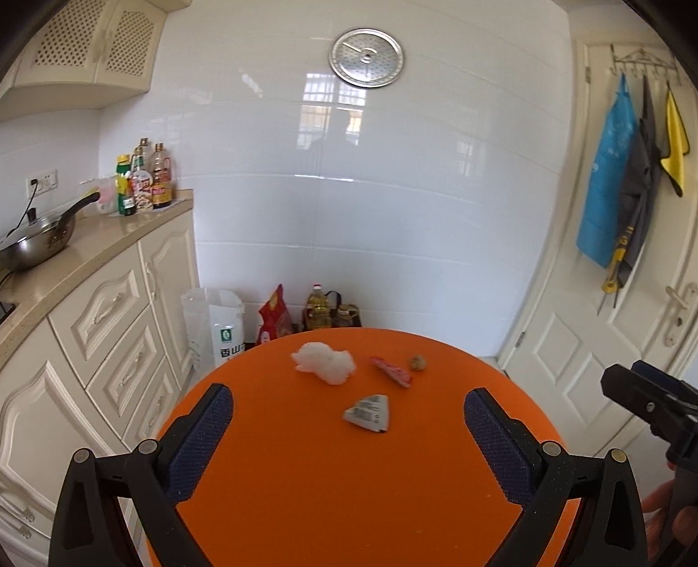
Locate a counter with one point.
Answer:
(77, 259)

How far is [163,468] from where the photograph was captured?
0.174 feet

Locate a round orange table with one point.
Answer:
[346, 497]

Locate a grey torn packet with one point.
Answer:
[369,413]

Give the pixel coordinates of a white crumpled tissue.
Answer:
[326, 364]

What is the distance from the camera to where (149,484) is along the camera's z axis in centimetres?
4.3

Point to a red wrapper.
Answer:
(392, 372)

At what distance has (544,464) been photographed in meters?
0.056

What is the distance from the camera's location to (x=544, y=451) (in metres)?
0.060

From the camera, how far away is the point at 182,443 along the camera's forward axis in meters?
0.066

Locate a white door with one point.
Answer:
[615, 331]
